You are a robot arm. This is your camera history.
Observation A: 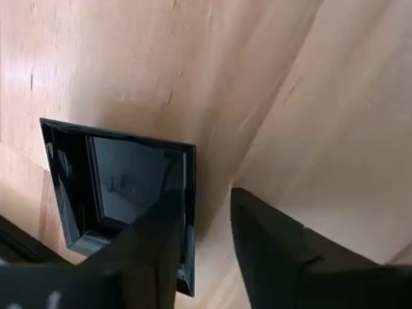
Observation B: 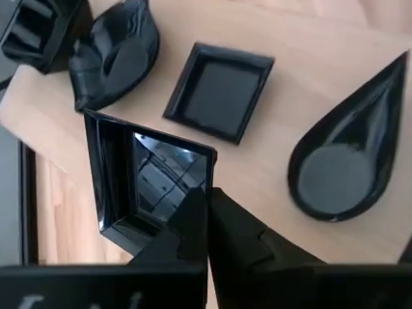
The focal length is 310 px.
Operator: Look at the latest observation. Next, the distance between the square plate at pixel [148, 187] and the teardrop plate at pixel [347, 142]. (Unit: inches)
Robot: 4.5 inches
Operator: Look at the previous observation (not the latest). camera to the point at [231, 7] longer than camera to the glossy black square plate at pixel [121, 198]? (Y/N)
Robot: N
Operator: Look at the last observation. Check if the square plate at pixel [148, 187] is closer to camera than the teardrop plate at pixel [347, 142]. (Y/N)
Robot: Y
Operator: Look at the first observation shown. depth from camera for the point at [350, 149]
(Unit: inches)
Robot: 3.5 inches
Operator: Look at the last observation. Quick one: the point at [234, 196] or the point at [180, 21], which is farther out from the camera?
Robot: the point at [180, 21]
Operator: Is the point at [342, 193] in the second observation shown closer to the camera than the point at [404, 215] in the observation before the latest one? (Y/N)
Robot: N
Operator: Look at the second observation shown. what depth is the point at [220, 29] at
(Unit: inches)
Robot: 9.8 inches
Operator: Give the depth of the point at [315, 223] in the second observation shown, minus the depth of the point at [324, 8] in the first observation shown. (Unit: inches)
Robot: 4.6 inches
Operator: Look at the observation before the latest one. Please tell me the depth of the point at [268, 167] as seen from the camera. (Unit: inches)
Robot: 4.0 inches
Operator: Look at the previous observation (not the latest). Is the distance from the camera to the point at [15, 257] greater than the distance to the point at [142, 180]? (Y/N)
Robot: Y
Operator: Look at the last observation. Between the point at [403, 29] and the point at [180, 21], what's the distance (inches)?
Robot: 9.4 inches
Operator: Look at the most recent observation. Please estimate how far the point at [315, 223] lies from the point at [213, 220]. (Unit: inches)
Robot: 5.1 inches
